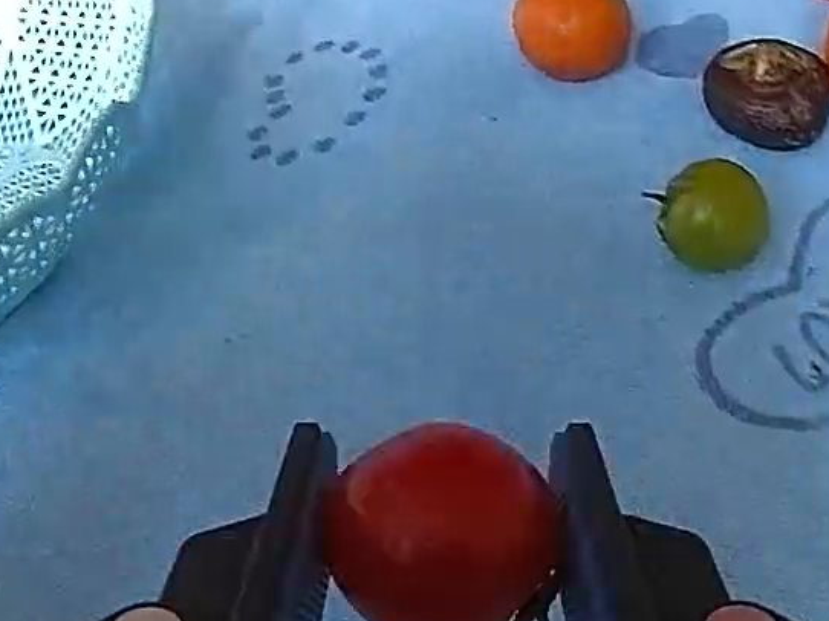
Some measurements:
Prompt: After mirroring the image horizontally, which of the two has the larger x coordinate, the red tomato seen at (x=441, y=525) or the dark fruit seen at (x=763, y=91)? Format: JSON
Response: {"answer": "the red tomato"}

Prompt: If something struck the dark fruit seen at (x=763, y=91) on its left as seen in the photo, would the dark fruit seen at (x=763, y=91) move toward the middle or the edge of the frame? Format: JSON
Response: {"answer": "the edge"}

Prompt: Is the claim 'the dark fruit seen at (x=763, y=91) is nearer the camera than the red tomato seen at (x=441, y=525)' true? Format: JSON
Response: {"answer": "no"}

